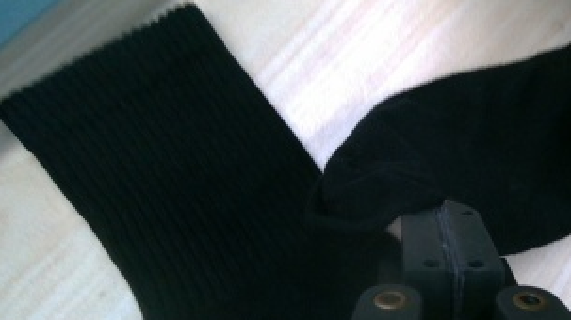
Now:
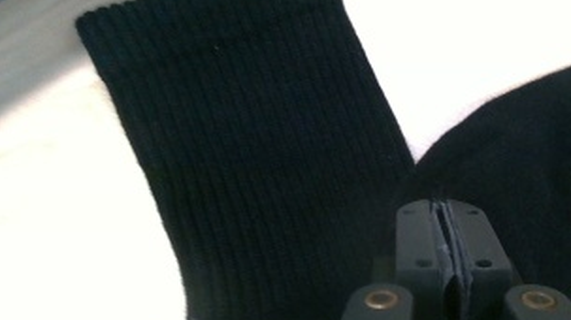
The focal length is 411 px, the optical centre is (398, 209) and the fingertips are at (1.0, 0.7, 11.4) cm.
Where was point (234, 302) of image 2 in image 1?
[182, 305]
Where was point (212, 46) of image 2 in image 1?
[118, 103]
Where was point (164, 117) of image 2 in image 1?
[92, 170]
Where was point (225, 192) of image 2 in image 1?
[157, 222]
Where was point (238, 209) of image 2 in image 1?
[171, 234]
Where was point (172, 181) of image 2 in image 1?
[109, 220]
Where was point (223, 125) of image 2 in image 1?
[143, 165]
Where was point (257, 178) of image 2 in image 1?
[183, 207]
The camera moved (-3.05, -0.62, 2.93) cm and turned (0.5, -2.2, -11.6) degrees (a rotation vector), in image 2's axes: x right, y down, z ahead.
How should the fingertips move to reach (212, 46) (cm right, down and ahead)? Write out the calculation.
Match in image 1: (118, 103)
Lens distortion: small
Corrected for the turn = (118, 103) rotated by (-0.5, 2.2, 11.6) degrees = (167, 58)
Disparity in x = 167 − 212 = -45 px
Pixels from centre = 167 − 398 = -231 px
Depth = (focal length × move right − pixels from centre × move ahead) ÷ disparity = (411 × (-3.05) − (-231) × 2.93) ÷ (-45) = (-1253.55 − (-676.83)) ÷ (-45) = -576.72 ÷ (-45) = 12.8 cm
Right of the camera = (x − centre x) × depth ÷ focal length = (212 − 398) × 12.8 ÷ 411 = -5.8 cm
Down from the camera = (y − centre y) × depth ÷ focal length = (46 − 209) × 12.8 ÷ 411 = -5.1 cm
Offset = (right, down, depth) − fingertips = (-5.8, -5.1, 12.8) − (1.0, 0.7, 11.4) = (-6.8, -5.8, 1.4) cm
If I closed now, would that point be between the fingertips? no
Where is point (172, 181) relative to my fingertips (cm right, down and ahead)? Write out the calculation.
Match in image 1: (109, 220)
Lens distortion: small
Corrected for the turn = (109, 220) rotated by (-0.5, 2.2, 11.6) degrees = (135, 168)
Disparity in x = 135 − 172 = -37 px
Pixels from centre = 135 − 398 = -263 px
Depth = (focal length × move right − pixels from centre × move ahead) ÷ disparity = (411 × (-3.05) − (-263) × 2.93) ÷ (-37) = (-1253.55 − (-770.59)) ÷ (-37) = -482.96 ÷ (-37) = 13.1 cm
Right of the camera = (x − centre x) × depth ÷ focal length = (172 − 398) × 13.1 ÷ 411 = -7.2 cm
Down from the camera = (y − centre y) × depth ÷ focal length = (181 − 209) × 13.1 ÷ 411 = -0.9 cm
Offset = (right, down, depth) − fingertips = (-7.2, -0.9, 13.1) − (1.0, 0.7, 11.4) = (-8.2, -1.6, 1.7) cm
If I closed now, would that point be between the fingertips? no
